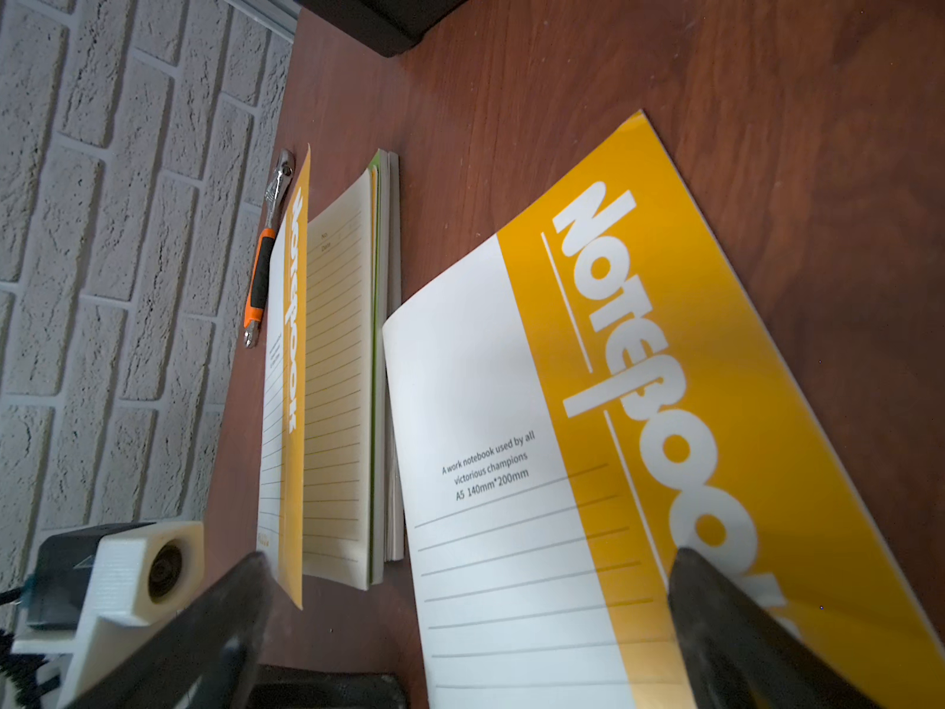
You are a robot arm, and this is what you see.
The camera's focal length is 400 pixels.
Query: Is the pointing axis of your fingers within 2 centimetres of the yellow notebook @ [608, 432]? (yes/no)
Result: no
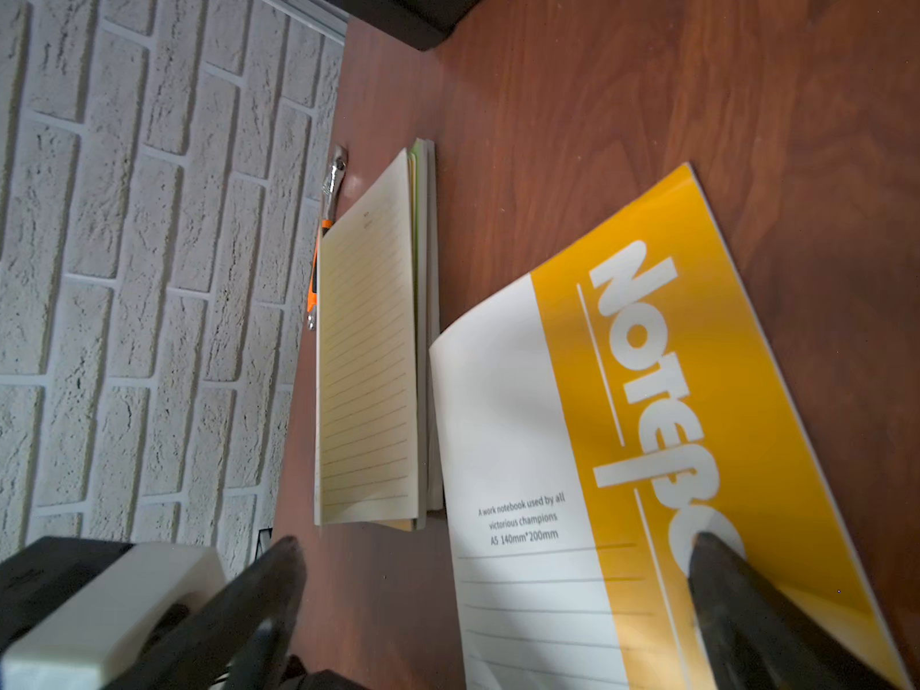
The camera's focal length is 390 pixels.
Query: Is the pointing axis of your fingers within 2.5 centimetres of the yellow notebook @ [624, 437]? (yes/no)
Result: no
